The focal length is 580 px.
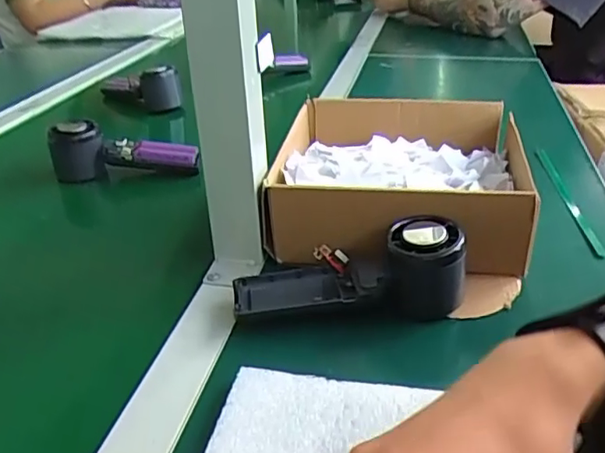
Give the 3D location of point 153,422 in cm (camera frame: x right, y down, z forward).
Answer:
(-8.8, 11.5, 34.1)

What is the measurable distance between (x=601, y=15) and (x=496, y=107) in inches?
29.91

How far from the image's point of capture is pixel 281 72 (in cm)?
96.1

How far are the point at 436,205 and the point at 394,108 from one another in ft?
0.682

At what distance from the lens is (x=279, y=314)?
1.291 ft

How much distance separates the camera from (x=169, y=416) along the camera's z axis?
1.144 ft

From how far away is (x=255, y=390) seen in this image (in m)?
0.343

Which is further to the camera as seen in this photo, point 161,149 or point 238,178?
point 161,149

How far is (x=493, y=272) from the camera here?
44.3 cm

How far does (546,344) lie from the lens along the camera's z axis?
0.249m

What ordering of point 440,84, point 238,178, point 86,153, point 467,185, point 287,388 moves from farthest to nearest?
point 440,84 → point 86,153 → point 467,185 → point 238,178 → point 287,388

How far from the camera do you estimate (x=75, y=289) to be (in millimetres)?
712

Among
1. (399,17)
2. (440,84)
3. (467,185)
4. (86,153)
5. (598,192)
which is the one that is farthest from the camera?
(399,17)

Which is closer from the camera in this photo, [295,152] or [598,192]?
[295,152]

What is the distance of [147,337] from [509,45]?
34.12 inches

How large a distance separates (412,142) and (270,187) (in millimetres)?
180

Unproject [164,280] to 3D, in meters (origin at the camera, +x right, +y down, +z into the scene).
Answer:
(-0.170, 0.067, 0.718)

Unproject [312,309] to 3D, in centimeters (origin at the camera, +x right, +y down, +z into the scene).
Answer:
(0.7, 5.6, 39.6)

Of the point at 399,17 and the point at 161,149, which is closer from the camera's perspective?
the point at 161,149

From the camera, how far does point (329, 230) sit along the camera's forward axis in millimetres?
442

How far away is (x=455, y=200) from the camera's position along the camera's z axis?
16.34 inches

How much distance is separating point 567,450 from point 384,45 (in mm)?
1208

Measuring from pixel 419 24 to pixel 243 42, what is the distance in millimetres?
1108
